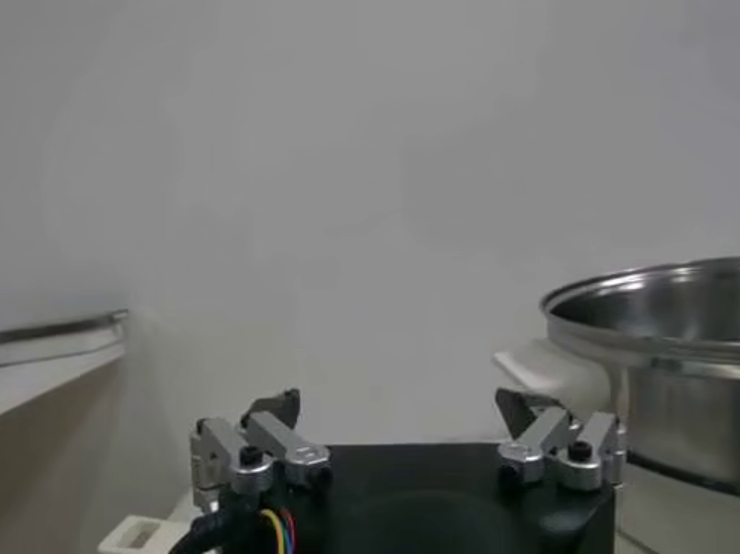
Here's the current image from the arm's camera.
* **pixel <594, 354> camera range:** 0.276 m
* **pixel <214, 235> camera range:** 0.646 m
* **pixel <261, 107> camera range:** 0.627 m
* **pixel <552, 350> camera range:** 0.314 m
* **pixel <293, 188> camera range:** 0.635 m
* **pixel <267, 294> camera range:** 0.651 m
